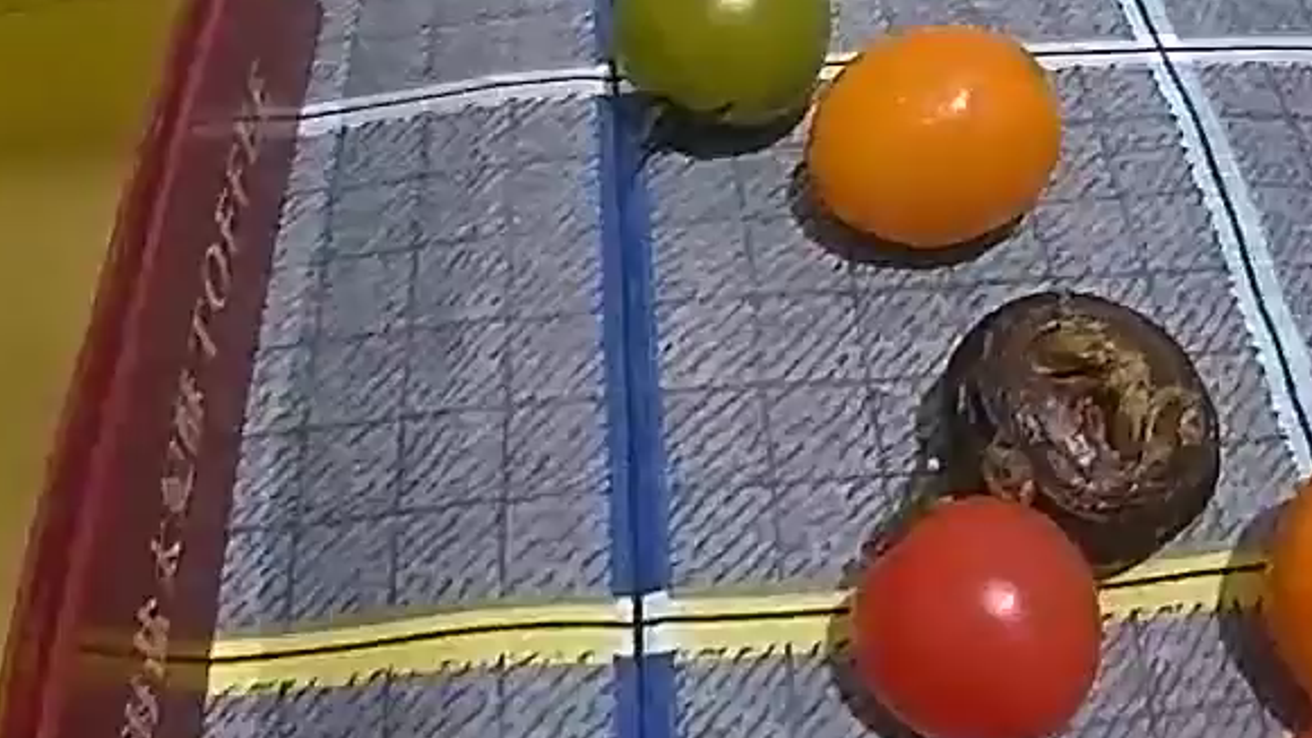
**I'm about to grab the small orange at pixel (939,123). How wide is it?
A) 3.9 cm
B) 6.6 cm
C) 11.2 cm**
A)

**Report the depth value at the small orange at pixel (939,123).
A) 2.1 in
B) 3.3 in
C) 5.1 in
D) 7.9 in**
D)

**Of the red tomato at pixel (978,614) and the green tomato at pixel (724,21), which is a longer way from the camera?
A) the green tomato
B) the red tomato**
A)

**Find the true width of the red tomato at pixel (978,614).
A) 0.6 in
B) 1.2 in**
B)

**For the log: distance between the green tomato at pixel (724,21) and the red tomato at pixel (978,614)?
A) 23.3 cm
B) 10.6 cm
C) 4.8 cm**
B)

